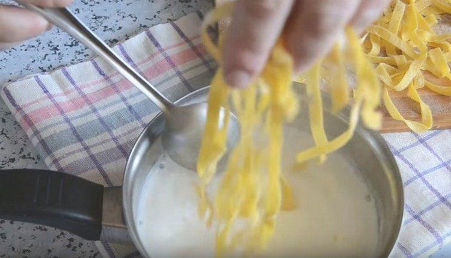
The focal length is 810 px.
**depth of the spoon
[millimetres] Answer in JSON.**
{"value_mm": 590}

